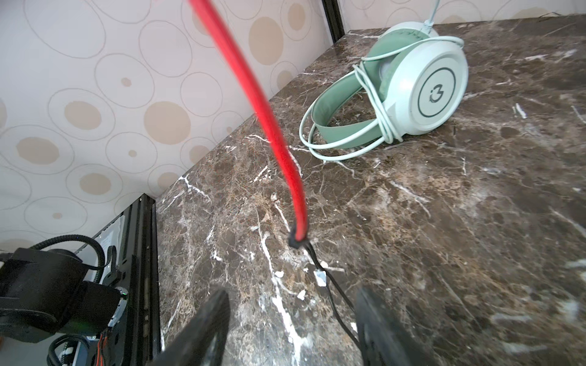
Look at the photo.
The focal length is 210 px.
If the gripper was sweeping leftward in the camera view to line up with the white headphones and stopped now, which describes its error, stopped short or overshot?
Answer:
Overshot.
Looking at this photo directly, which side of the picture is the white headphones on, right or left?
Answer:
Right.
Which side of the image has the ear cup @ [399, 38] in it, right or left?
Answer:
Right.
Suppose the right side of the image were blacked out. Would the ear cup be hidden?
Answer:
Yes.
